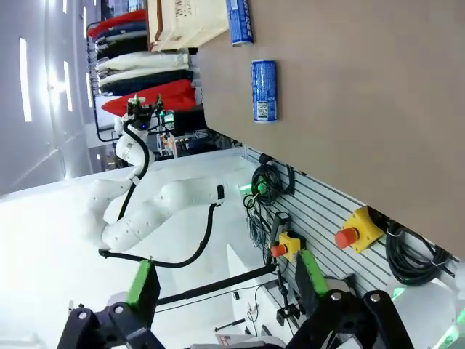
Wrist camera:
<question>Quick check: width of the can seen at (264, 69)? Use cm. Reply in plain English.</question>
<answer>It measures about 5.2 cm.</answer>
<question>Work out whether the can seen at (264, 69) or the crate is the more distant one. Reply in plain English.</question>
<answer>The crate is deeper.</answer>
